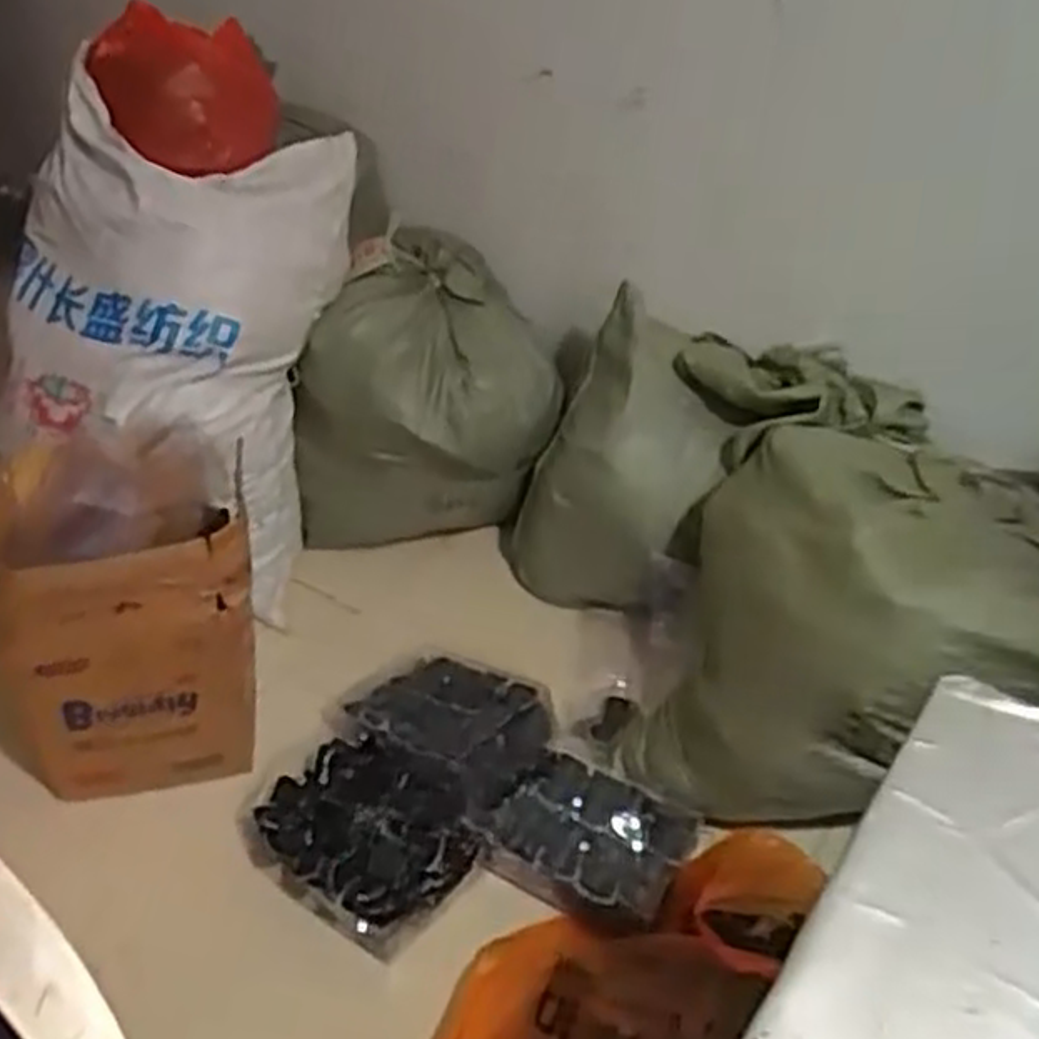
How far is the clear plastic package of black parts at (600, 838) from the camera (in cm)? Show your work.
Endpoints: (475, 819), (656, 916)
Actual size ≈ 27.2 cm
Size in pixels = sqrt((656 - 475)^2 + (916 - 819)^2) = 205 px
Focal length ≈ 1100 px
Depth = focal length * actual size / size in pixels = 1100 * 27.2 / 205 = 146.0 cm
